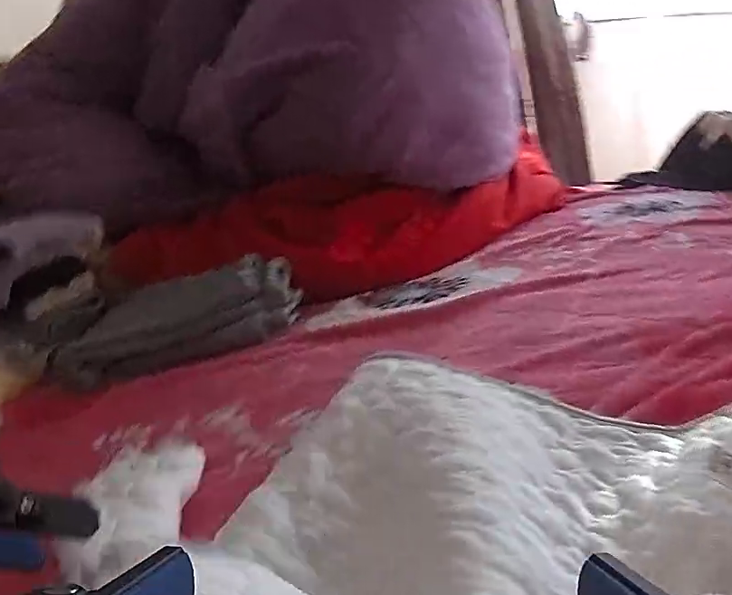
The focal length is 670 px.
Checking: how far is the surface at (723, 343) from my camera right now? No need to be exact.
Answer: Around 0.44 m.
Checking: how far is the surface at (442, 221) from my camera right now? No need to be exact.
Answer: Around 0.83 m.
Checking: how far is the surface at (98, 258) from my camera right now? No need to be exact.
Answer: Around 0.78 m.
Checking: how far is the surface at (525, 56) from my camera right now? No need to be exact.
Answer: Around 2.16 m.
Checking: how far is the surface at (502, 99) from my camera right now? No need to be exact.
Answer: Around 0.91 m.
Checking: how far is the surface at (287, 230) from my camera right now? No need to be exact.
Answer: Around 0.81 m.
